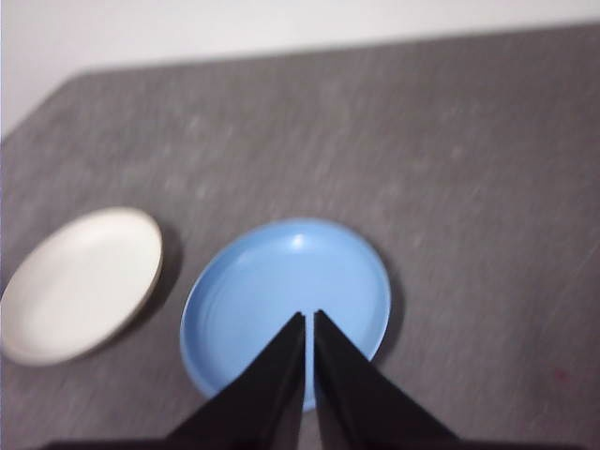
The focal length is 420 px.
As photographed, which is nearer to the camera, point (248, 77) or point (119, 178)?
point (119, 178)

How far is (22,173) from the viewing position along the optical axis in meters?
0.715

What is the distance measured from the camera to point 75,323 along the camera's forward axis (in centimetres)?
46.5

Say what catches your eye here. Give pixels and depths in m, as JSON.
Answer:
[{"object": "white plate", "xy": [80, 281], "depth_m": 0.507}, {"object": "blue plate", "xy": [286, 295], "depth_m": 0.421}]

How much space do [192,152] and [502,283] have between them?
1.503 feet

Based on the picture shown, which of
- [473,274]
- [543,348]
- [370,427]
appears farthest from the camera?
[473,274]

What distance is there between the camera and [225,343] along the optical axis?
1.317ft

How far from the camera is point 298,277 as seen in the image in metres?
0.433

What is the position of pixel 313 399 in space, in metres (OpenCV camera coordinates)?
(0.005, 0.142, 0.342)

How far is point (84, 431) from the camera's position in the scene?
390 millimetres

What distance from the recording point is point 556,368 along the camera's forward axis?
12.80 inches

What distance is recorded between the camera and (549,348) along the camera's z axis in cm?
33.6

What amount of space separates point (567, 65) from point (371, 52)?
0.923 feet

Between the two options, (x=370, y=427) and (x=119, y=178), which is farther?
(x=119, y=178)

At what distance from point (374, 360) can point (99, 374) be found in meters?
0.274

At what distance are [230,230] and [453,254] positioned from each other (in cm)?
25.6

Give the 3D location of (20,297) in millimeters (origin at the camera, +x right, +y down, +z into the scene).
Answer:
(-335, 86, 494)

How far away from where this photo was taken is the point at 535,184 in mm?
439
